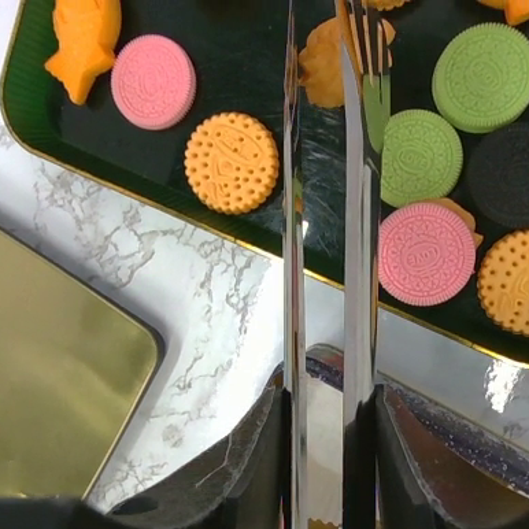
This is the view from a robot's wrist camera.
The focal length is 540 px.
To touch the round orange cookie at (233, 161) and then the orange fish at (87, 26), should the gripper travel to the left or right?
left
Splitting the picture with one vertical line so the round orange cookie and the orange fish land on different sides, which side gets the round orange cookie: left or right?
right
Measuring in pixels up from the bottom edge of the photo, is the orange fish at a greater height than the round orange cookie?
yes
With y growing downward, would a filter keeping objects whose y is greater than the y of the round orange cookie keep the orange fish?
no
